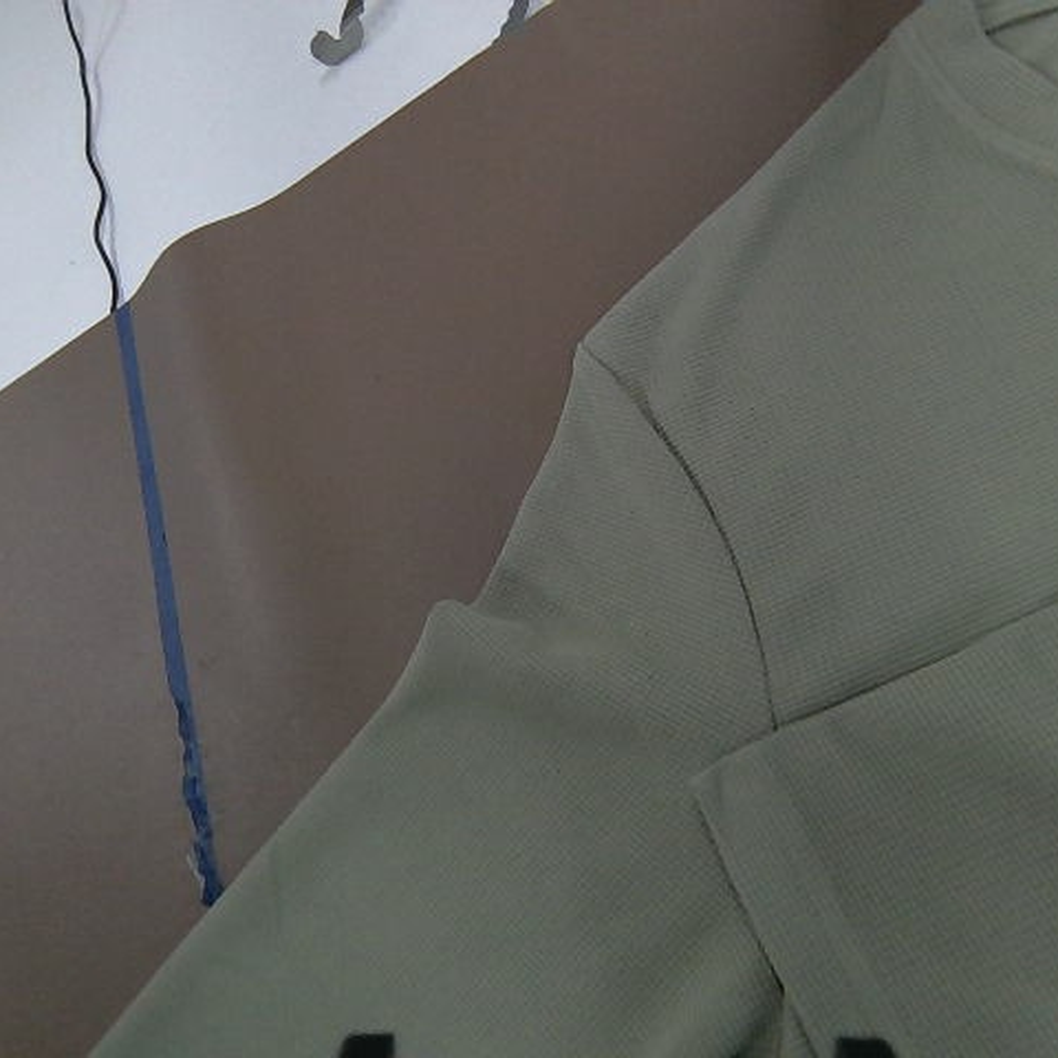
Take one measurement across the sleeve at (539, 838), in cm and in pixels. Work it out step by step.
Actual size ≈ 15.8 cm
Edges: (368, 721), (779, 1004)
Size in pixels = √((779 − 368)² + (1004 − 721)²) = 499 px
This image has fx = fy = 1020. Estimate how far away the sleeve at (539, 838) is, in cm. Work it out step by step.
Distance from the camera = focal length × actual size ÷ size in pixels = 1020 × 15.8 ÷ 499 = 32.3 cm
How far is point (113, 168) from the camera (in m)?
0.69
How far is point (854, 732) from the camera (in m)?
0.28
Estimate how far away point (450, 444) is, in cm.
37.2
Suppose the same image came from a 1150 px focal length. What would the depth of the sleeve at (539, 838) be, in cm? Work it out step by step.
Distance from the camera = focal length × actual size ÷ size in pixels = 1150 × 15.8 ÷ 499 = 36.4 cm
